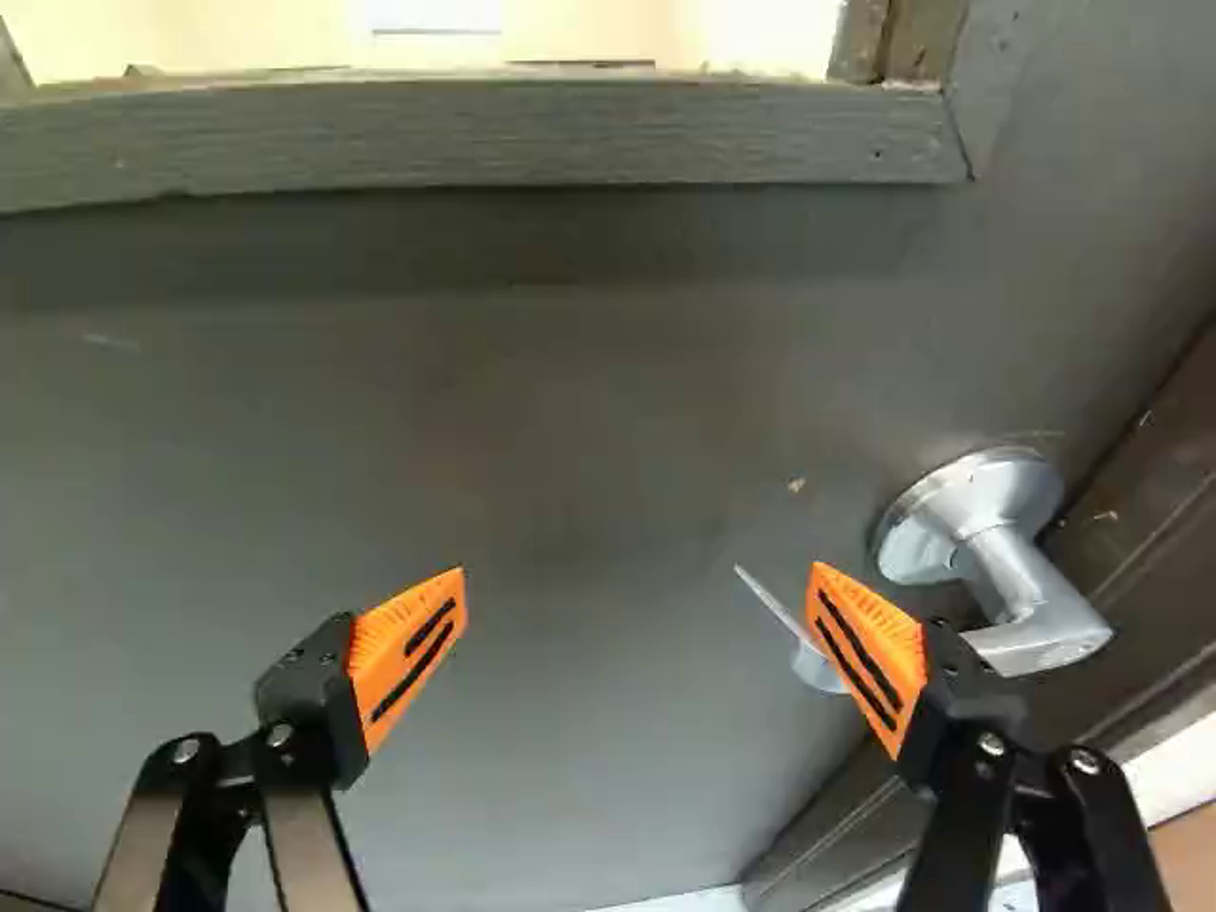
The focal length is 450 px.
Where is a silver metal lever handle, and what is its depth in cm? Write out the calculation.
Location: (1042, 629)
Edge pixels: (948, 462), (1020, 674)
Size in pixels = sqrt((1020 - 948)**2 + (674 - 462)**2) = 224 px
Real size ~ 8.6 cm
Depth = focal length * real size / size in pixels = 450 * 8.6 / 224 = 17.3 cm
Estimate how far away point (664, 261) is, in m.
0.131
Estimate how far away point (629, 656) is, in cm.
26.6
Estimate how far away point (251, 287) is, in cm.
12.2
